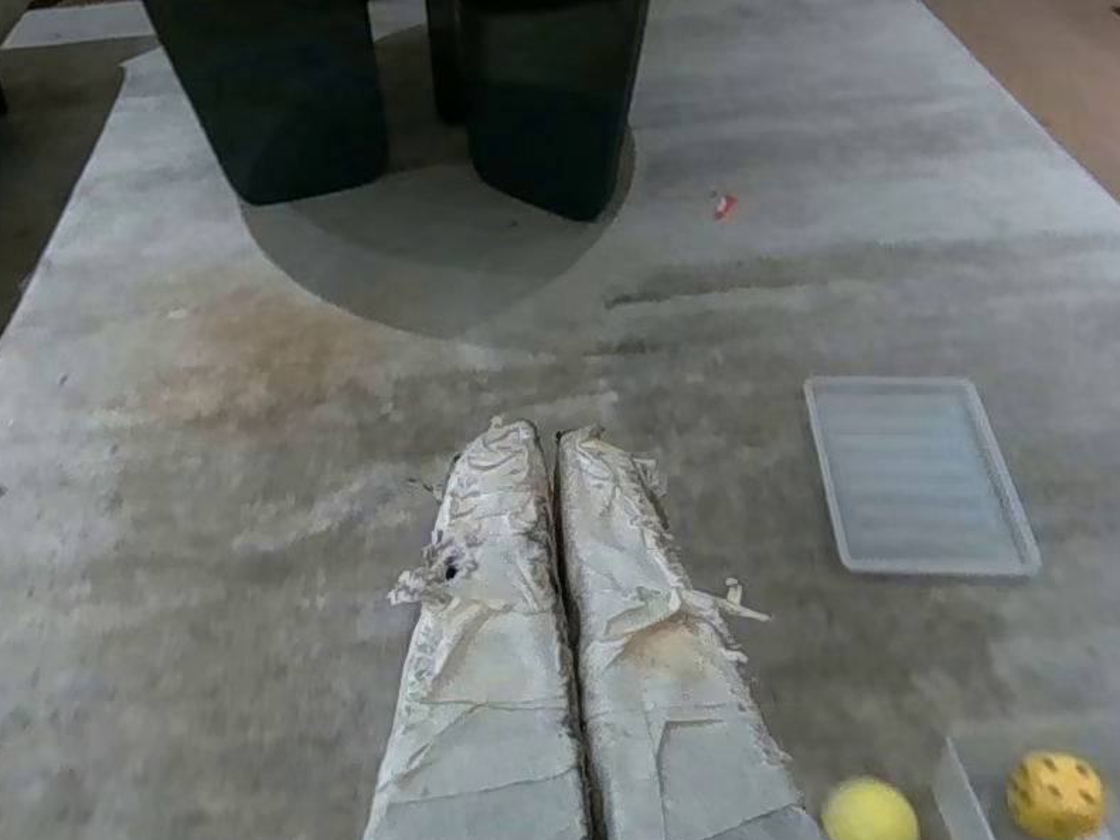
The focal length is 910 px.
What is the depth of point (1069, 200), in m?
1.247
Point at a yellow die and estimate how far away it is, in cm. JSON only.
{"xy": [1054, 795], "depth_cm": 66.6}
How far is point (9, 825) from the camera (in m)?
0.778
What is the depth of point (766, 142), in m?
1.403
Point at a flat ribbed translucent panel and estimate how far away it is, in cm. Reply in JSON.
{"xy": [918, 473], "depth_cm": 94.3}
